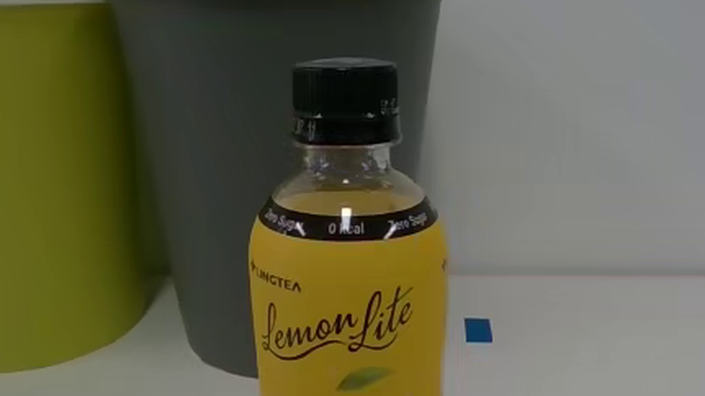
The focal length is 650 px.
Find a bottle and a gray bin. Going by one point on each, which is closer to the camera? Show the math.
Bottle: pixel (349, 279), depth: about 17.4 cm
Gray bin: pixel (213, 94), depth: about 32.4 cm
Compare the depths: 17.4 < 32.4
Closer: bottle
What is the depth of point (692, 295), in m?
0.519
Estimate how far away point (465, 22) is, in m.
0.479
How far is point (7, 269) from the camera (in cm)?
39.5
